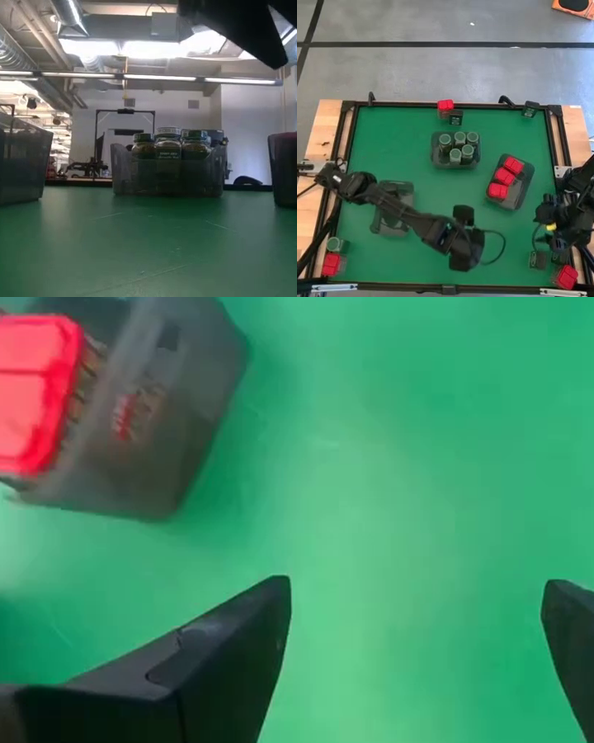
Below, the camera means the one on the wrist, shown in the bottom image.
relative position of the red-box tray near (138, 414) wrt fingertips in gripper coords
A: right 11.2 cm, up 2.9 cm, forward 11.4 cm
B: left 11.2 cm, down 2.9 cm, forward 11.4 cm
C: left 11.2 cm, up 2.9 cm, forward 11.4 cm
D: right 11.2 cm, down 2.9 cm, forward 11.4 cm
C

